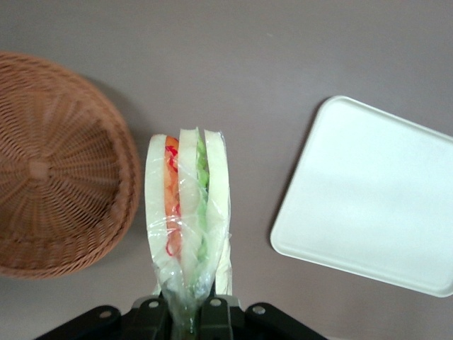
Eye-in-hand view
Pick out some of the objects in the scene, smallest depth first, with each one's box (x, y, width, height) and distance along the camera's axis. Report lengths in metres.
1. brown wicker basket: [0, 52, 140, 226], 0.384 m
2. white rectangular tray: [271, 96, 182, 201], 0.453 m

